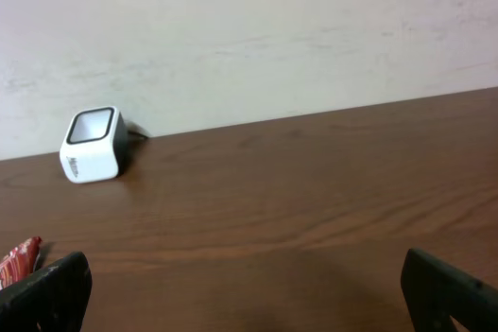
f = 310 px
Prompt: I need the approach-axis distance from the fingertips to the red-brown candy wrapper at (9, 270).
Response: I'd say 6.7 in.

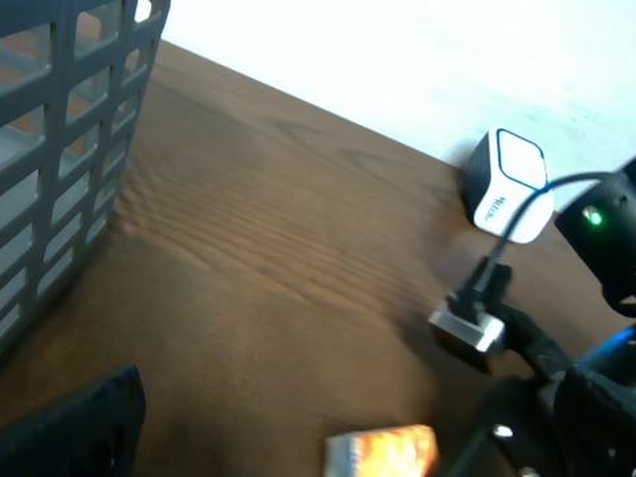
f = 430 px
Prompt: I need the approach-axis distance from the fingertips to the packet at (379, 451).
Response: I'd say 3.0 in.

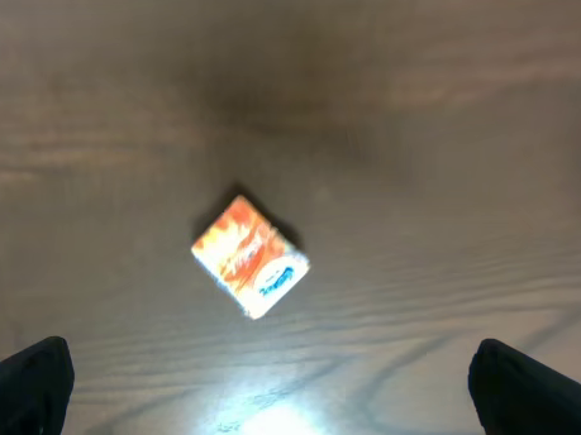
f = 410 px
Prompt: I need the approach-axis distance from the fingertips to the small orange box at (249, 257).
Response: I'd say 6.9 in.

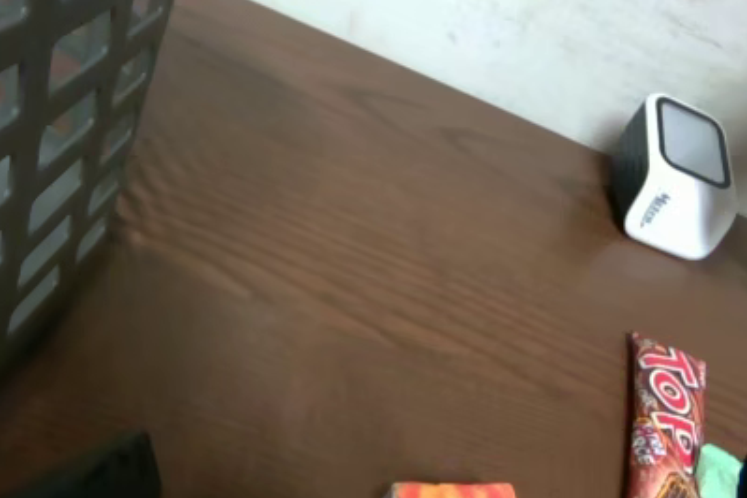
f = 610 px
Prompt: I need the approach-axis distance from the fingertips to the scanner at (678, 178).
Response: I'd say 15.0 in.

